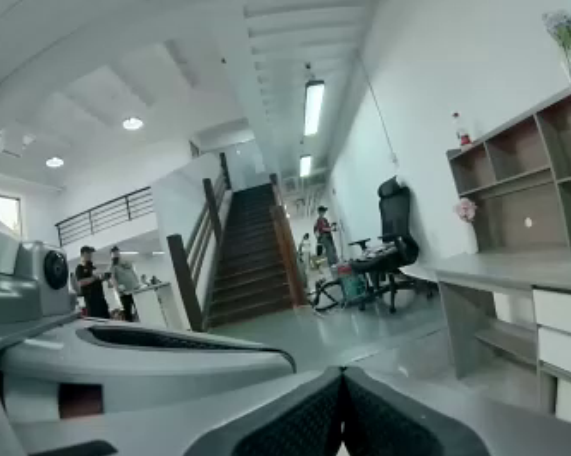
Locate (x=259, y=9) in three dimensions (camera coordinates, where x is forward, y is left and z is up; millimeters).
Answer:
(1830, 292, 1801)

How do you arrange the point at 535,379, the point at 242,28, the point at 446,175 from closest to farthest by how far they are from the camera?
the point at 535,379, the point at 446,175, the point at 242,28

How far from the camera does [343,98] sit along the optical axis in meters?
3.264

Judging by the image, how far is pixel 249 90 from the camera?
2805 mm

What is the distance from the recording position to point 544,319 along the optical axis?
517 mm

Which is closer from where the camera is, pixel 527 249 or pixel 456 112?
pixel 527 249

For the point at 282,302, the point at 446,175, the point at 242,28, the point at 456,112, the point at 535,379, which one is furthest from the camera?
the point at 282,302

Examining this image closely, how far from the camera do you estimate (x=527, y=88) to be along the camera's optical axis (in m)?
0.723

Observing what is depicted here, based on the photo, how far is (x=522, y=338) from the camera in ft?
2.752

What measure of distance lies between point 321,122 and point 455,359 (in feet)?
11.939

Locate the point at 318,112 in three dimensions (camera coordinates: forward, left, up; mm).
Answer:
(2950, -352, 1389)

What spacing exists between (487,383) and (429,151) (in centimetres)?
157.5

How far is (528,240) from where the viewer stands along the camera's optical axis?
90.4 centimetres

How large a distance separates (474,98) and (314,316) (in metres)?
2.350

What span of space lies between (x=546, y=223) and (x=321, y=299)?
8.811 feet

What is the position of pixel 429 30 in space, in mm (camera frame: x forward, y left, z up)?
(1227, -828, 1264)

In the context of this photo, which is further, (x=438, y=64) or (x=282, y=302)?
(x=282, y=302)

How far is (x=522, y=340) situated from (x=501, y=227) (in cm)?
61.1

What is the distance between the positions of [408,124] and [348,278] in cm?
161.6

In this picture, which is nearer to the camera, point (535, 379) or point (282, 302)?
point (535, 379)

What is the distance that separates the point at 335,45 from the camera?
7.702 feet

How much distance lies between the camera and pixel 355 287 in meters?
2.583

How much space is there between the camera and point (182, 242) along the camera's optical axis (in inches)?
136.64
